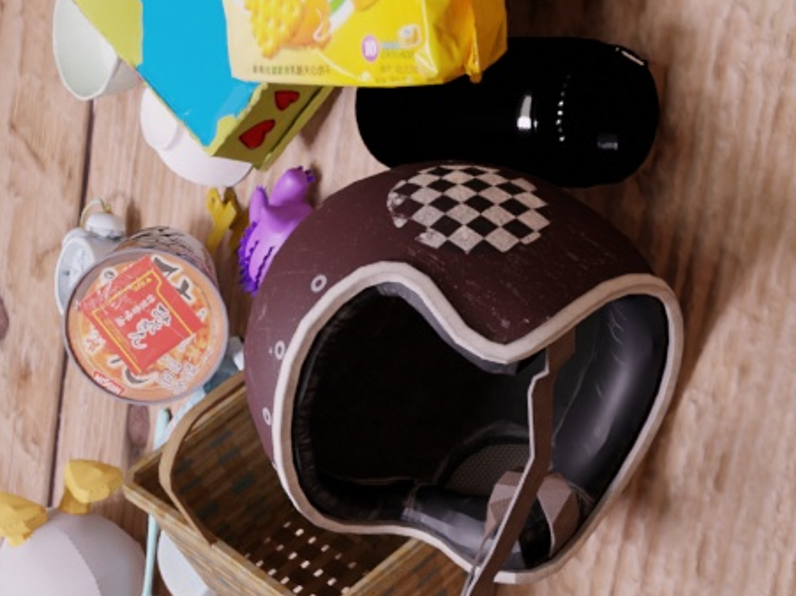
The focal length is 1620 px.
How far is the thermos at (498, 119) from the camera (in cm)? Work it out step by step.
Edge pixels: (354, 112), (661, 112)
Actual size across the line of sight ≈ 18.1 cm
Size in pixels = 661 - 354 = 307 px
Depth = focal length × actual size / size in pixels = 1620 × 18.1 / 307 = 95.5 cm
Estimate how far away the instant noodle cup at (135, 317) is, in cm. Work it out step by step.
Edge pixels: (148, 227), (148, 405)
Actual size across the line of sight ≈ 13.8 cm
Size in pixels = 405 - 227 = 178 px
Depth = focal length × actual size / size in pixels = 1620 × 13.8 / 178 = 125.6 cm
